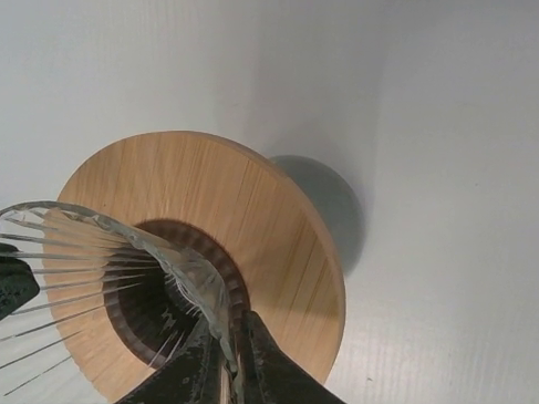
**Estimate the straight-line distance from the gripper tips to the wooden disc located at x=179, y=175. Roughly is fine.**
2 inches

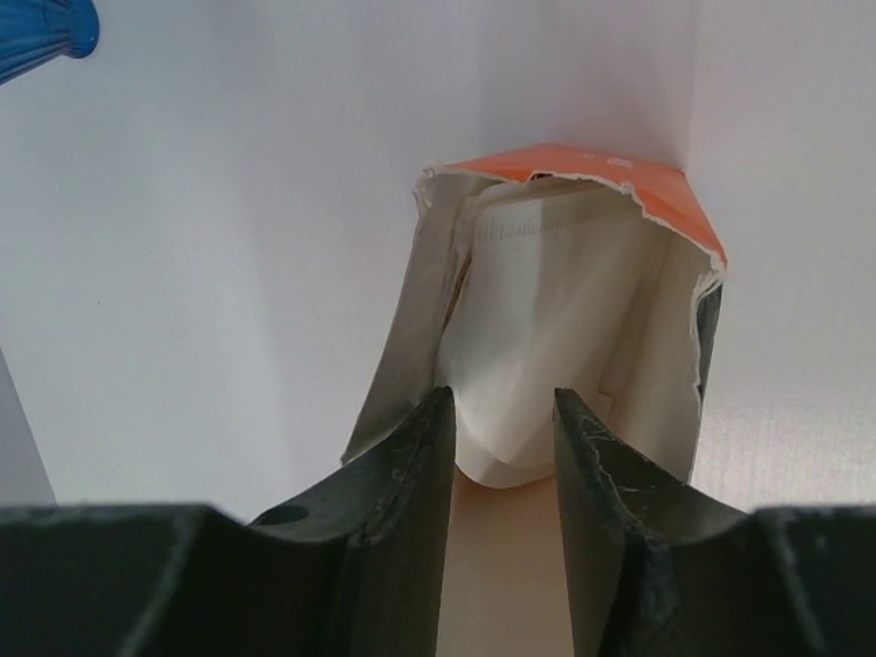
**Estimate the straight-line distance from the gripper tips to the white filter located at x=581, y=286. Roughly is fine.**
2 inches

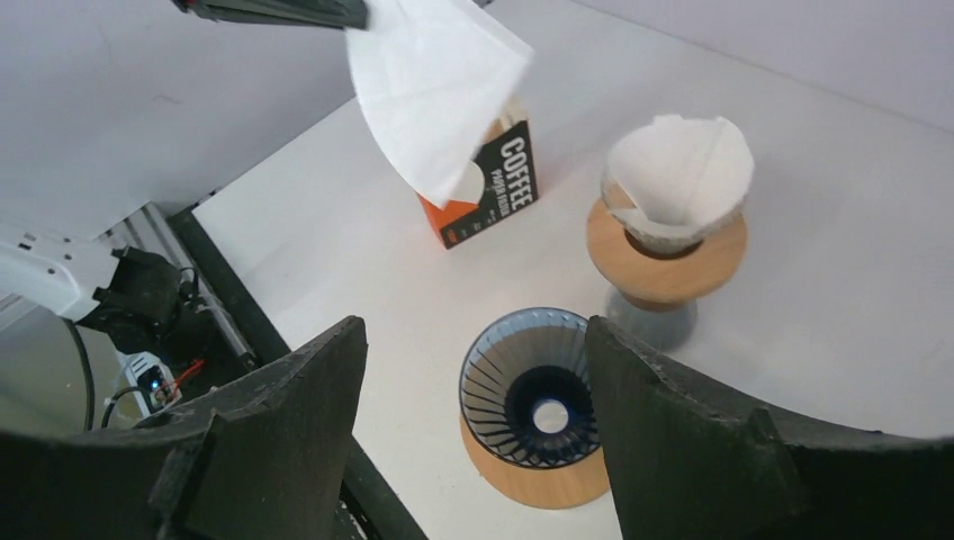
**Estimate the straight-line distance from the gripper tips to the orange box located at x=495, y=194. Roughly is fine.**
17 inches

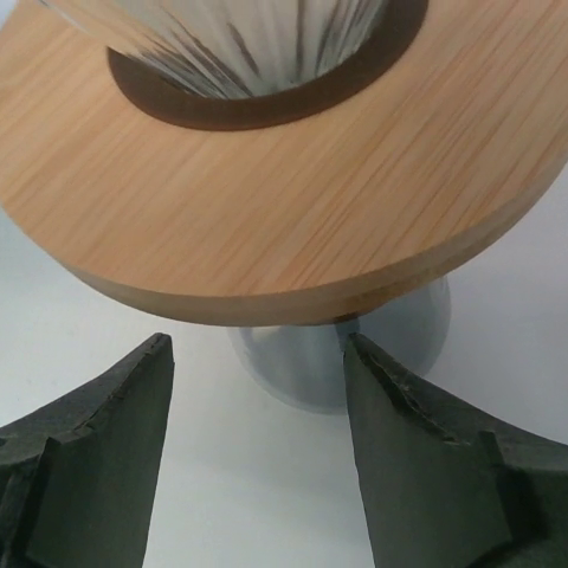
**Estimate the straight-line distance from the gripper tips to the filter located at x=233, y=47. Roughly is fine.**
3 inches

